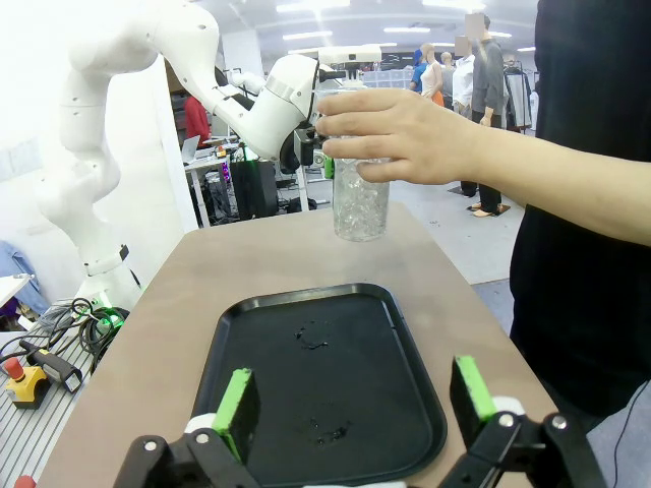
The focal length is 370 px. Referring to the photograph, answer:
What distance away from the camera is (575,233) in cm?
37.9

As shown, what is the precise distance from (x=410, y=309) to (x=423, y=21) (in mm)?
6410

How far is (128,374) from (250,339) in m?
0.185

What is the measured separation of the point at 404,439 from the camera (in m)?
0.313

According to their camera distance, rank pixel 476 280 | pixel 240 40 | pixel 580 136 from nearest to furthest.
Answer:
pixel 580 136 < pixel 476 280 < pixel 240 40

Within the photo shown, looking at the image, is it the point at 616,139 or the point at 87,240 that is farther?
the point at 87,240

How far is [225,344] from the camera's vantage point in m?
0.493

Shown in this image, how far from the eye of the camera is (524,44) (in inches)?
213.90

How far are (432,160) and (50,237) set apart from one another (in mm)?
2349

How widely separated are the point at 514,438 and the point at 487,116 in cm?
323.2

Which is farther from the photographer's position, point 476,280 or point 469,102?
point 469,102

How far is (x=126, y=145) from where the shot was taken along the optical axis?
5.456 ft

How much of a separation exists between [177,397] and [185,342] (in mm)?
116

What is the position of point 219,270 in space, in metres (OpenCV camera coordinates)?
(-0.199, 0.030, 0.723)

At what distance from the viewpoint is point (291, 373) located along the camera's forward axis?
1.385 feet

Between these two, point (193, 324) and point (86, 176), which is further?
point (86, 176)

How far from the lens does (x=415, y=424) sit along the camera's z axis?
32.7 centimetres

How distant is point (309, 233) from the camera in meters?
0.829

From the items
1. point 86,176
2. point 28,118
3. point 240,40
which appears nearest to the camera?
point 86,176

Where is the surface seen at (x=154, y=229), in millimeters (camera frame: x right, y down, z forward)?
(-893, -145, 1878)

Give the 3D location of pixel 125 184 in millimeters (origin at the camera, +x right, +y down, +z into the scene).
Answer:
(-1014, -375, 1748)

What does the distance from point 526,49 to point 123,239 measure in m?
7.284

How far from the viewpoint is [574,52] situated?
29.8 cm
